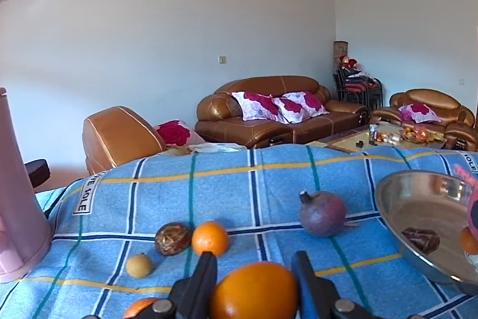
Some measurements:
Suppose someone pokes the metal bowl seen at (418,199) so it slides left in the picture; does it go toward the centre or away from the centre of the frame? Answer: Toward the centre.
Cropping slivers off the image's upper edge, which object is lost sooner, the purple fruit seen at (323,212) or the orange seen at (252,308)? Answer: The purple fruit.
Adding atmospheric haze in post, where far objects fade toward gray, which of the purple fruit seen at (323,212) or the orange seen at (252,308) would keep more of its original color? Answer: The orange.
Which vertical edge of the frame is not the closest one to the purple fruit seen at (323,212), right or left? Answer: Left.
Pushing the purple fruit seen at (323,212) from its right side in the image, would it travel toward the middle or the edge of the photo? Answer: The middle.
If the orange seen at (252,308) were moved to exactly where the purple fruit seen at (323,212) is, would it look bigger in the photo? Answer: No.
